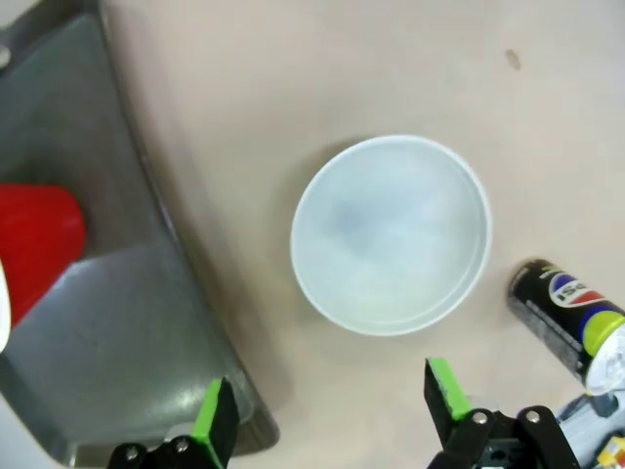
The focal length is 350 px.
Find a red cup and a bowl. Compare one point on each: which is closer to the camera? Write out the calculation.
Red cup: pixel (42, 224), depth ≈ 16.4 cm
Bowl: pixel (392, 230), depth ≈ 23.4 cm
Compare the depths: 16.4 < 23.4
Closer to the camera: red cup
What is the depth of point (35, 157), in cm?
20.6
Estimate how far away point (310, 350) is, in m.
0.26
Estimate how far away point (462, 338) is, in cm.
25.9
